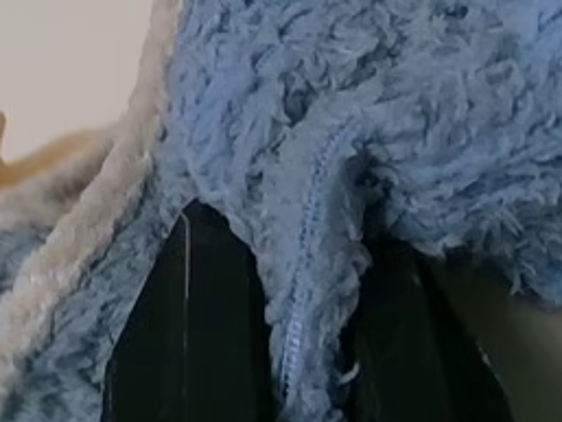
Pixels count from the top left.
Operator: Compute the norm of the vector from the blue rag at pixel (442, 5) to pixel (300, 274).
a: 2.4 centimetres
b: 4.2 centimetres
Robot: b
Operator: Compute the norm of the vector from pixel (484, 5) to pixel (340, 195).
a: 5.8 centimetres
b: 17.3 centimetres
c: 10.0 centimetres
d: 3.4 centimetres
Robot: d
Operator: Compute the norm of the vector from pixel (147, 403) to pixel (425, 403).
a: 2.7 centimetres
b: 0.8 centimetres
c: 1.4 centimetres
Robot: a
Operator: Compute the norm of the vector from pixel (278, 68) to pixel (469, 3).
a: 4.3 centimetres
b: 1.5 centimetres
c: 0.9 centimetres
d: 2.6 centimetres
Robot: d
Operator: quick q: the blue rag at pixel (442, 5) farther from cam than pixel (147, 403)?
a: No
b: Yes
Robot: b
